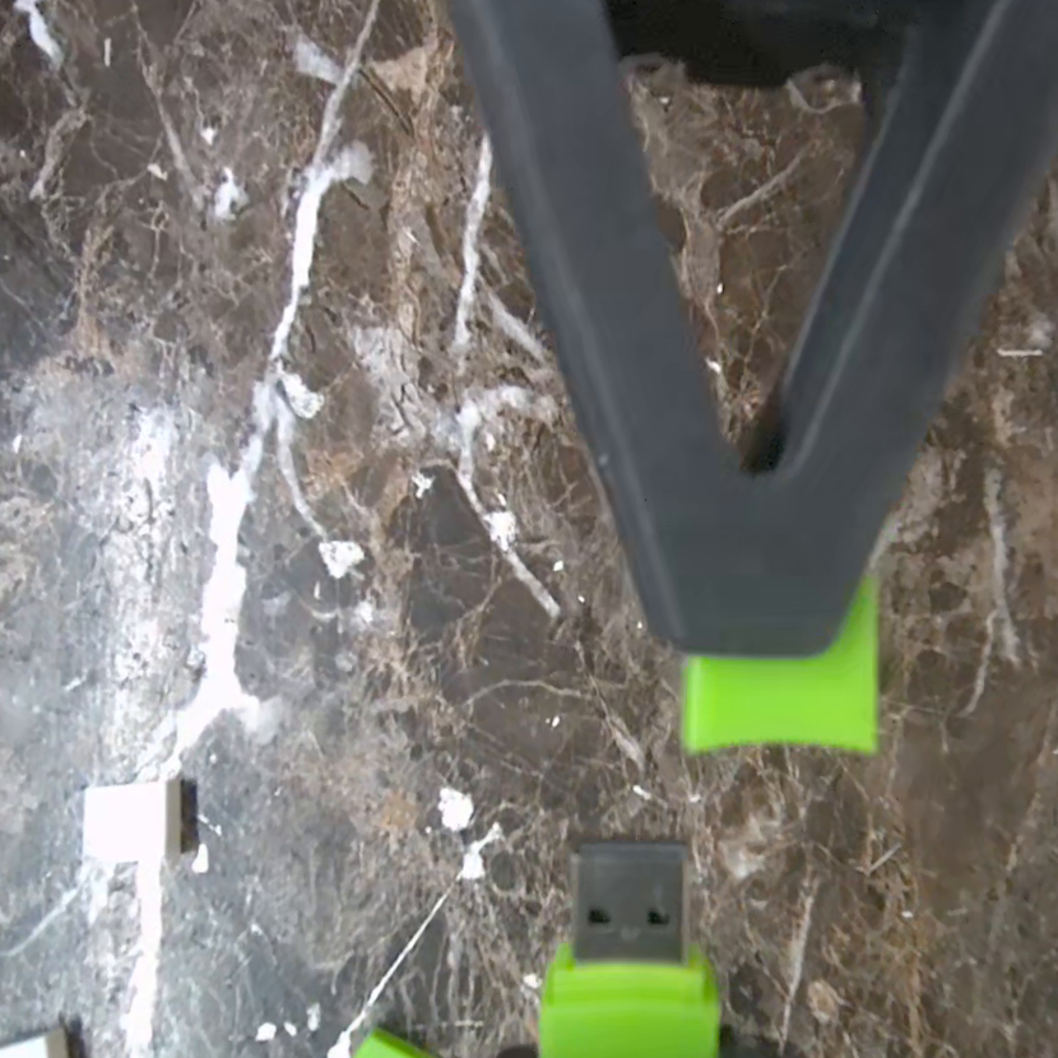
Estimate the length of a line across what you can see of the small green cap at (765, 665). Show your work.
True size ≈ 1.8 cm
Opposite edges: (685, 665), (876, 665)
Size in the image = 876 − 685 = 191 px
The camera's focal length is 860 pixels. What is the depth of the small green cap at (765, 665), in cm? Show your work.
Depth = focal length × true size ÷ size in the image = 860 × 1.8 ÷ 191 = 8.1 cm
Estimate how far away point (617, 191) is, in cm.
6.8
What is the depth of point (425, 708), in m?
0.20
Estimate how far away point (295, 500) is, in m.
0.21
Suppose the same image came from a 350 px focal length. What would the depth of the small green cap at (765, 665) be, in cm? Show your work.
Depth = focal length × true size ÷ size in the image = 350 × 1.8 ÷ 191 = 3.3 cm
